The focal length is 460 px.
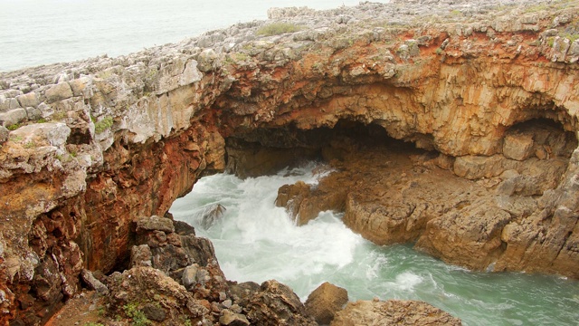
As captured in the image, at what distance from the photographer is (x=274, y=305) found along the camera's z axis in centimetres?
1238

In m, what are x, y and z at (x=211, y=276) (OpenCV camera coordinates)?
(-2.13, 3.09, 12.61)

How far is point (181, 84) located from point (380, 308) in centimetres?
938

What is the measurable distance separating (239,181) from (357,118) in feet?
28.3

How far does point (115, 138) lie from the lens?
514 inches

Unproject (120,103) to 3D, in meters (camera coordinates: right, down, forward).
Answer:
(-4.67, -1.64, 12.81)

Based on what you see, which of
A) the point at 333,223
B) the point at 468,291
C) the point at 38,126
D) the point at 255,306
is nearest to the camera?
the point at 38,126

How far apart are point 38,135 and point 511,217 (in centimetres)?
1629

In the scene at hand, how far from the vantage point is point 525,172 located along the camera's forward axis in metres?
18.8

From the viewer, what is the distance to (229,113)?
1894 cm

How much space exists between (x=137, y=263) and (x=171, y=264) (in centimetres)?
97

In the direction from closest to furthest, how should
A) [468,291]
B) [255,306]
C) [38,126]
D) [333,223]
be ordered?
[38,126] < [255,306] < [468,291] < [333,223]

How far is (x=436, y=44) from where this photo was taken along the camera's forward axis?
18984 mm

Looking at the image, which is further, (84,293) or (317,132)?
(317,132)

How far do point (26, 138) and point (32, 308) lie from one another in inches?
139

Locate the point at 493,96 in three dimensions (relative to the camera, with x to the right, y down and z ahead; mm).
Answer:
(8176, -2665, 18547)

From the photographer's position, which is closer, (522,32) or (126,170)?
(126,170)

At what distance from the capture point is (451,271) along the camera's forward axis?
1809cm

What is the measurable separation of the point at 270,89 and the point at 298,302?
874 cm

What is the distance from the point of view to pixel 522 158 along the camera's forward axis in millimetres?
19000

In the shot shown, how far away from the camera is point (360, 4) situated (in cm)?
2650

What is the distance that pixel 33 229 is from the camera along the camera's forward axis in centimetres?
959

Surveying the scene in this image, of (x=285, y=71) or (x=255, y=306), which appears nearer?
(x=255, y=306)
